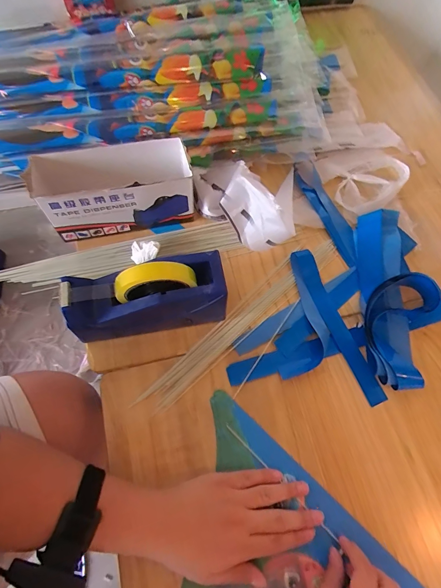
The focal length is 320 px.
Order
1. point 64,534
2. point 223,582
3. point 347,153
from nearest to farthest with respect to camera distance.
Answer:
point 64,534 → point 223,582 → point 347,153

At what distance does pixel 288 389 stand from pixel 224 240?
0.823 ft

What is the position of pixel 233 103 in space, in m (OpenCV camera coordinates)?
(0.022, -0.320, 0.535)

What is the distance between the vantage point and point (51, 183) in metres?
0.48

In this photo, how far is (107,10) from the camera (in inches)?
23.11

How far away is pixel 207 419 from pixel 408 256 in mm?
410

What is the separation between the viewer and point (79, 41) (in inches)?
20.72

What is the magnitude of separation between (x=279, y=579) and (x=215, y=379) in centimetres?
22.9

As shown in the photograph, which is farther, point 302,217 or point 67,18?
point 67,18

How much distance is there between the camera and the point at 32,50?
1.624ft

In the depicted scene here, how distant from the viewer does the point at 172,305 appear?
0.39 metres

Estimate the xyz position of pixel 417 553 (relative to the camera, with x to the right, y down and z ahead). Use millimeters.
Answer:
(230, 303, 372)

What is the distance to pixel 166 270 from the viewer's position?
358 mm

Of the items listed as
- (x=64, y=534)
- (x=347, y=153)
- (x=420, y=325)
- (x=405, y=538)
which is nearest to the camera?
(x=64, y=534)

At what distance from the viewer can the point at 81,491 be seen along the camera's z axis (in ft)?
1.06

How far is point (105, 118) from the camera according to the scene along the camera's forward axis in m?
0.51

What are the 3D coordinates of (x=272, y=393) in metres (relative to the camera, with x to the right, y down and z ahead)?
(0.071, 0.136, 0.434)

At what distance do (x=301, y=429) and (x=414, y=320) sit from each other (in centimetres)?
23.7

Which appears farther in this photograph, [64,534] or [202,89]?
[202,89]

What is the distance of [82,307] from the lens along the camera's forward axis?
0.38 meters

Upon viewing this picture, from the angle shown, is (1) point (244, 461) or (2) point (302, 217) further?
(2) point (302, 217)

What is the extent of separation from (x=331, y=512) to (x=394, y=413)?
0.15 meters

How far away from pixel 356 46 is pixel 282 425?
91.6cm
